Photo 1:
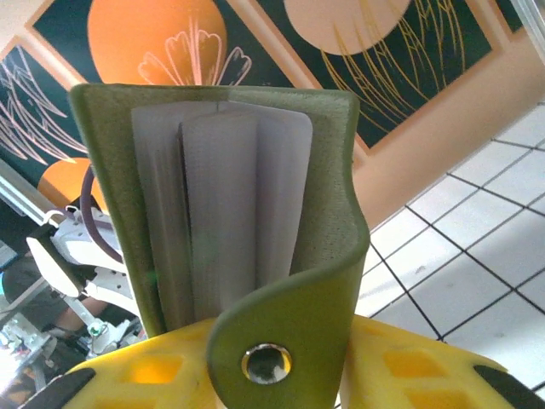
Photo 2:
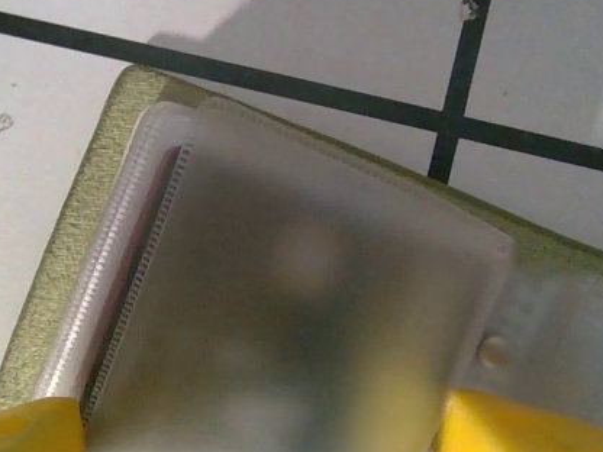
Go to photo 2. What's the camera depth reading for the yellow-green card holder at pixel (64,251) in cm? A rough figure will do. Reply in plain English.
It's 10 cm away.
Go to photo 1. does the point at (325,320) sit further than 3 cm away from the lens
yes
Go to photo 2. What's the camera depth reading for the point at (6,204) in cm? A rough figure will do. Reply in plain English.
10 cm, roughly.
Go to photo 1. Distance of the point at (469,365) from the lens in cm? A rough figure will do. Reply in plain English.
Roughly 6 cm.
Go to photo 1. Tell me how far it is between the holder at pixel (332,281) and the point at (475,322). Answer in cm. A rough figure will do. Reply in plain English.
About 41 cm.
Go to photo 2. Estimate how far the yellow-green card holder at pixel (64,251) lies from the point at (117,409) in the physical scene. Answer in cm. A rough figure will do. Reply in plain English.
I'd say 3 cm.
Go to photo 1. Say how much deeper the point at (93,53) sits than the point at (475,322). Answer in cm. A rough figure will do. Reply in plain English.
Close to 26 cm.
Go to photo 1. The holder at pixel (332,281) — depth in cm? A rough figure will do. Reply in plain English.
Estimated at 7 cm.
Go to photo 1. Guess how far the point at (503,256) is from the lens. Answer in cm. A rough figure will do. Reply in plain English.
43 cm.
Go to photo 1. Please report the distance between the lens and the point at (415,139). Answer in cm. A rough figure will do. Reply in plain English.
The point at (415,139) sits about 71 cm away.
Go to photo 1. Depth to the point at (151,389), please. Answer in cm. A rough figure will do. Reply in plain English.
Looks like 6 cm.
